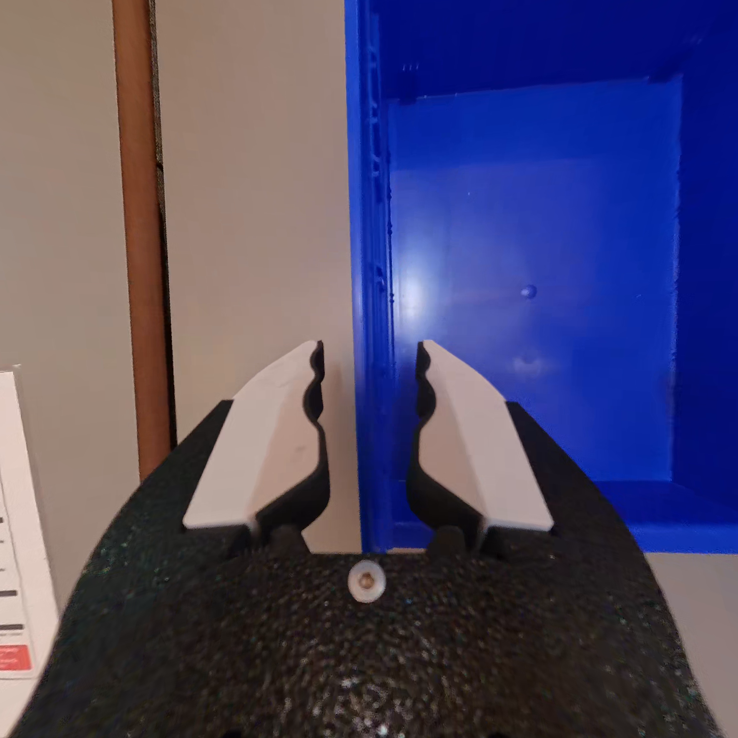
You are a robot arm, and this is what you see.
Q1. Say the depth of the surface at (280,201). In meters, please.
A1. 0.218m.

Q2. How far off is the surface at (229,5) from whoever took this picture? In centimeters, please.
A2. 21.2cm.

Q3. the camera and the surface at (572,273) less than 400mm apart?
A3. Yes.

